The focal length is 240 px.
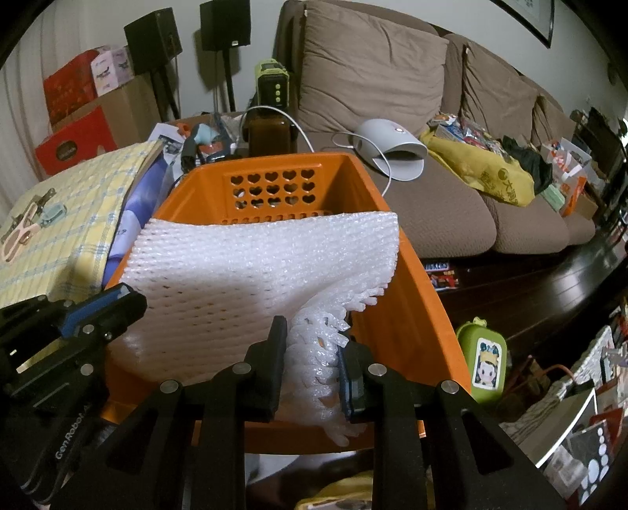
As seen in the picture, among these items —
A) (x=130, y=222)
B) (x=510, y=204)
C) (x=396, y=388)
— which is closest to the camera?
(x=396, y=388)

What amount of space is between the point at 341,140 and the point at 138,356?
0.695 metres

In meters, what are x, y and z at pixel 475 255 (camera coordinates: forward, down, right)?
(0.582, -0.014, 0.488)

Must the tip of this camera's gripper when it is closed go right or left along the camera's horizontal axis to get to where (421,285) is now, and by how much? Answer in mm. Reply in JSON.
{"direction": "right", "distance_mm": 68}

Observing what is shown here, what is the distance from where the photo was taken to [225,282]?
15.0 centimetres

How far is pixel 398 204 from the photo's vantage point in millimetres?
503

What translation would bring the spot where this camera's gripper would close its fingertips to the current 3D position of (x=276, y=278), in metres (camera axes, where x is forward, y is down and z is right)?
(0.017, -0.025, -0.020)

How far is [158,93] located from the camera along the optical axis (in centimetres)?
69.6

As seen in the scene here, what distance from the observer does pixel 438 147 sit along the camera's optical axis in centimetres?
62.8

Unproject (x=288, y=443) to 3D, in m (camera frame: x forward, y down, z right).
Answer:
(0.081, 0.079, -0.008)

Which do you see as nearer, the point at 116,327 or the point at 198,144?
the point at 116,327

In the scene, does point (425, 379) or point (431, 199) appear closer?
point (425, 379)

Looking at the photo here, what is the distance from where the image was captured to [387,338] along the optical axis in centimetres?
16.3

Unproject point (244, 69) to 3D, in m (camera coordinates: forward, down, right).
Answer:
(0.789, -0.838, -0.279)

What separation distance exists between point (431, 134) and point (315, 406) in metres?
0.853

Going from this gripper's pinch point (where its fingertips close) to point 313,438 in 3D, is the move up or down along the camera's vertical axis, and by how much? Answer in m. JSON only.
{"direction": "down", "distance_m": 0.040}

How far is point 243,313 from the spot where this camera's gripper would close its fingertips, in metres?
0.042

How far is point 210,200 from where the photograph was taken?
1.123 ft

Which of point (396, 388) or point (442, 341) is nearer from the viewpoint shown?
point (396, 388)

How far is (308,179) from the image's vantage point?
13.18 inches

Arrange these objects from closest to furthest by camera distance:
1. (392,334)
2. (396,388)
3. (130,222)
(396,388) → (392,334) → (130,222)

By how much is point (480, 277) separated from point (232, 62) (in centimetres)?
143.2

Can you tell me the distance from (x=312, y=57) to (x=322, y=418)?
2.792ft

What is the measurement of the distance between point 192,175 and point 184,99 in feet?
3.059

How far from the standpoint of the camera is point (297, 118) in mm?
665

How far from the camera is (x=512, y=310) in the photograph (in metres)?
0.746

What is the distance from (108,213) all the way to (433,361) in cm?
33.1
